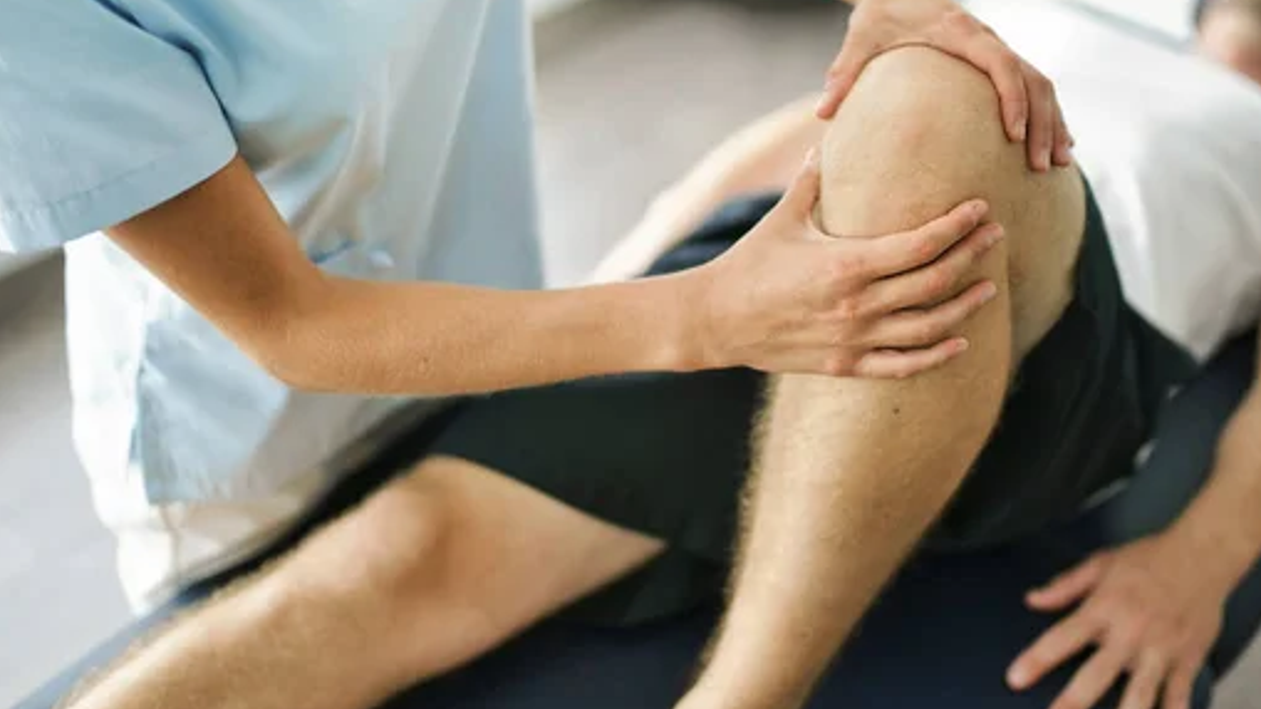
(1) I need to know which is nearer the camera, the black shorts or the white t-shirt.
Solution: The black shorts.
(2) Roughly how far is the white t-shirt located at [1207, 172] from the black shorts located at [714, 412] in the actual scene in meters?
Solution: Approximately 0.49 m.
